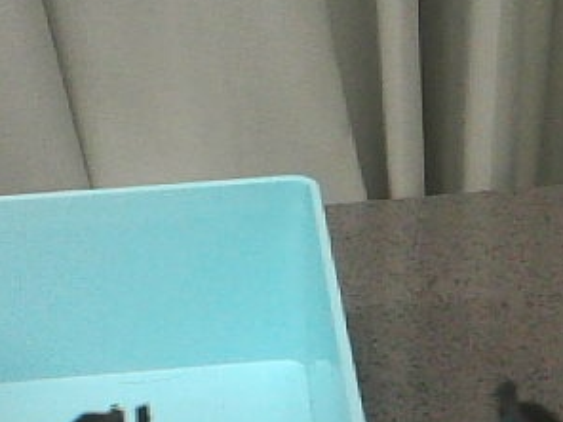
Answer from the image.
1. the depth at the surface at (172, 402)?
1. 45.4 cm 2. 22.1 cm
1
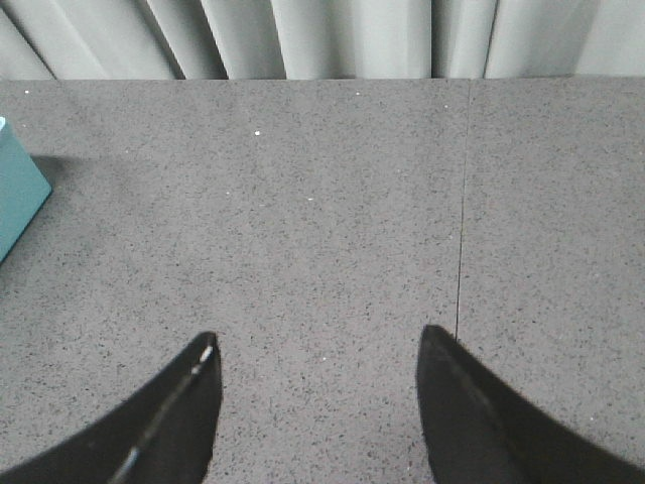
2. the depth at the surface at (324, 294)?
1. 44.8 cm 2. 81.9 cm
1
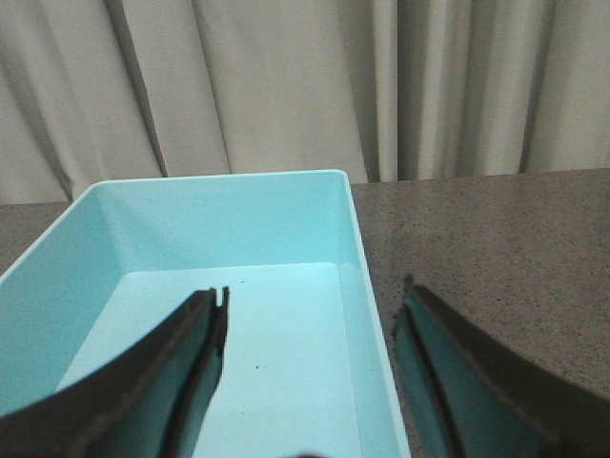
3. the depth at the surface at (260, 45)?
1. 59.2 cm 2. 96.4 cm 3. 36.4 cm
1
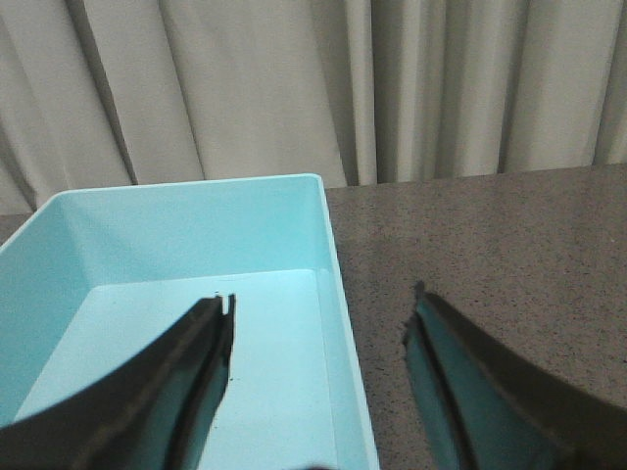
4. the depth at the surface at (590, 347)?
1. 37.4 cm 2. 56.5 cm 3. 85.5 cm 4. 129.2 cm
1
